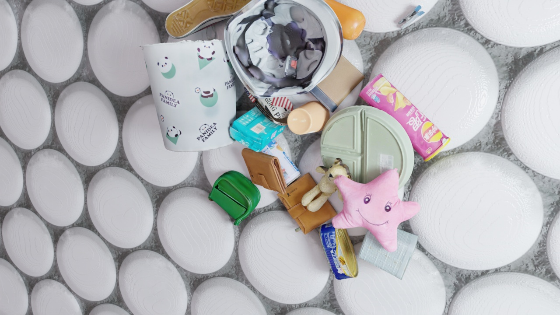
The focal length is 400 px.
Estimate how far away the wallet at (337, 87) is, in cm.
94.4
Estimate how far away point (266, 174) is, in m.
1.006
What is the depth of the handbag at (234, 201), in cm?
109.7
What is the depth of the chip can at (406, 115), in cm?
88.7
